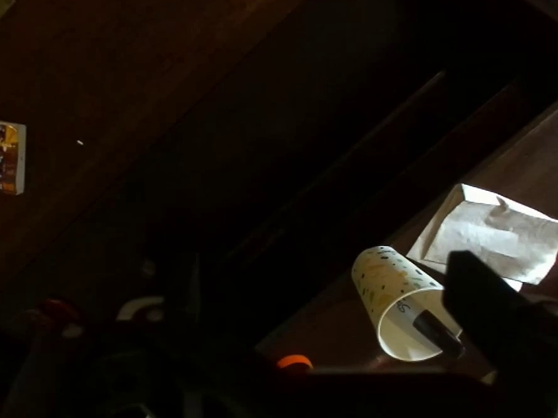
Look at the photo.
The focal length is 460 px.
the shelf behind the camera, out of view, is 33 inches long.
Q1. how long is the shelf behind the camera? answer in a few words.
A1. 33 inches

Q2. Tell me how far into the scene the cup near column 386, row 278 sits, measured from the camera. [millimetres] Answer in JSON.
A2. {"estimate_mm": 472}

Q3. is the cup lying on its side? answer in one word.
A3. yes

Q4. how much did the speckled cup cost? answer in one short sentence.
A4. i can't tell the cup's price from a photo.

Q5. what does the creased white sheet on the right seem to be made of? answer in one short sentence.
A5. it looks like it's made of paper.

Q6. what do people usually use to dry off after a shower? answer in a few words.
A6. a bath towel

